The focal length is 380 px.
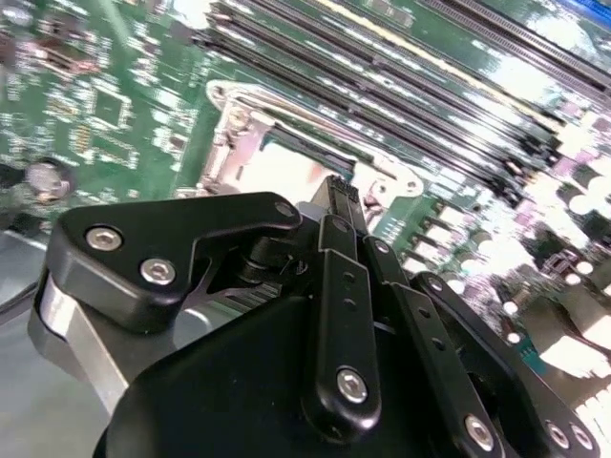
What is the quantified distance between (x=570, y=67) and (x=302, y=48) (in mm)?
98

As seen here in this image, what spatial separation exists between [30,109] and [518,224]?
23.6 cm

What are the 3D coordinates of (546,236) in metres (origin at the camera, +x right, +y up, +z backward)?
(0.113, -0.004, -0.175)

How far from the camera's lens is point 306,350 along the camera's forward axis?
7.2cm

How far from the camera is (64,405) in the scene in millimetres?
155

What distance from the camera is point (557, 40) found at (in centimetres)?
13.7

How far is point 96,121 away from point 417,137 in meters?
0.146

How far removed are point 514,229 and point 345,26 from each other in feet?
0.388

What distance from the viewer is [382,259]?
0.119 m

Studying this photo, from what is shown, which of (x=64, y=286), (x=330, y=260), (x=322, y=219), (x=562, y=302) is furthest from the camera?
(x=562, y=302)

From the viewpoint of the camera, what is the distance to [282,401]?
6.3 cm

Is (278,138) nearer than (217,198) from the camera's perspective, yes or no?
No

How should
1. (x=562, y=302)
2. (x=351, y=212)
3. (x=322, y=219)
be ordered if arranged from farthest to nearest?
(x=562, y=302), (x=351, y=212), (x=322, y=219)

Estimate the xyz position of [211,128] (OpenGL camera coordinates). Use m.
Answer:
(-0.042, 0.044, -0.170)

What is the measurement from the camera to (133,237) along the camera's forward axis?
3.02 inches

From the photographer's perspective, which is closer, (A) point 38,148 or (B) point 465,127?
(B) point 465,127

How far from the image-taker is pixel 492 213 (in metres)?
0.173

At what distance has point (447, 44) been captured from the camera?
14.2 cm

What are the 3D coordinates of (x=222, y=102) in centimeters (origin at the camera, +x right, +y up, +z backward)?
(-3.5, 5.3, -16.2)

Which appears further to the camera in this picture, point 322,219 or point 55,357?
point 322,219

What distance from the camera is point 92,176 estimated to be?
190 mm

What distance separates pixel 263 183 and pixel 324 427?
0.125 m

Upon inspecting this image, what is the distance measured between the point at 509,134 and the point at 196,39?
128 mm
